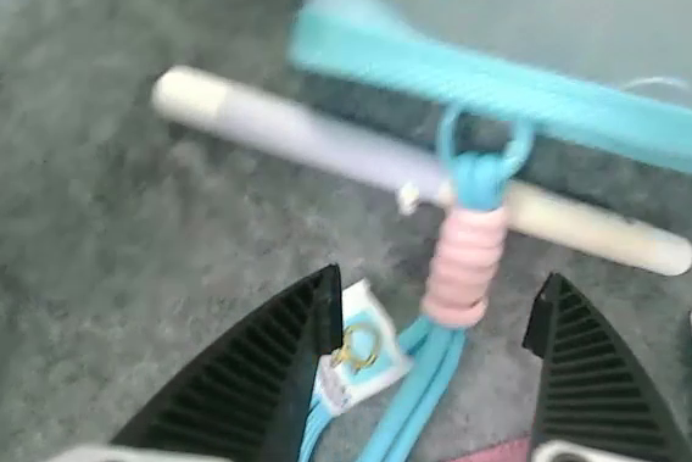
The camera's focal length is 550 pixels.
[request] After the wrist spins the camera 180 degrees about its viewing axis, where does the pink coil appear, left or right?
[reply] left
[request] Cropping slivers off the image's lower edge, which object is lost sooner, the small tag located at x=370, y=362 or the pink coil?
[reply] the small tag
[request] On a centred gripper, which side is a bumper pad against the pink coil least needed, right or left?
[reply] left
